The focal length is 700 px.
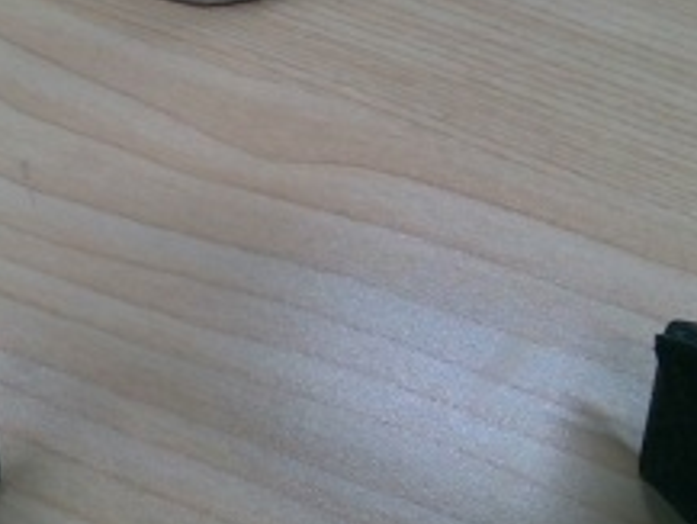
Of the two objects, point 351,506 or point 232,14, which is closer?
point 351,506

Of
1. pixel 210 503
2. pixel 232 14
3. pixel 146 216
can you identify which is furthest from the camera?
pixel 232 14

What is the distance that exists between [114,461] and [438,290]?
0.185 feet

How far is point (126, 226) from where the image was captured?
113 mm

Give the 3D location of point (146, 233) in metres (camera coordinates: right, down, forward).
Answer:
(-0.034, -0.005, 0.113)

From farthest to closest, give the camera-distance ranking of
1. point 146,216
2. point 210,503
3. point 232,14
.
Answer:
point 232,14 > point 146,216 > point 210,503

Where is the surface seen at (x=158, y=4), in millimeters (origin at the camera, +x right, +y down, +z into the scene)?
(-38, -52, 139)

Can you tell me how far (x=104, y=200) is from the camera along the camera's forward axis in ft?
0.378

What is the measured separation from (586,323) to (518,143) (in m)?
0.036

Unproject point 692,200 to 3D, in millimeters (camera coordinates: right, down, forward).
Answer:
(59, -10, 129)

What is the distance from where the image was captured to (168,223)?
114 millimetres

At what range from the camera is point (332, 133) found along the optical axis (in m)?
0.128

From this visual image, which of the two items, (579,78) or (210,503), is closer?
(210,503)

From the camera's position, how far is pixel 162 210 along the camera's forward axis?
11.6cm

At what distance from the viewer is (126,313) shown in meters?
0.106

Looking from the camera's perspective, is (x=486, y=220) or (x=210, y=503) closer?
(x=210, y=503)

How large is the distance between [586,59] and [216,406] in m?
0.099

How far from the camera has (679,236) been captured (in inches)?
4.93

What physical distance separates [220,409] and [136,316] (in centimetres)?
2.0

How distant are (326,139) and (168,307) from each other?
1.67 inches

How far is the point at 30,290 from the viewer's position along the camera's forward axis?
10.5 cm

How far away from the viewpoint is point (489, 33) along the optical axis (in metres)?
0.145

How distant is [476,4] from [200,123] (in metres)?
0.063
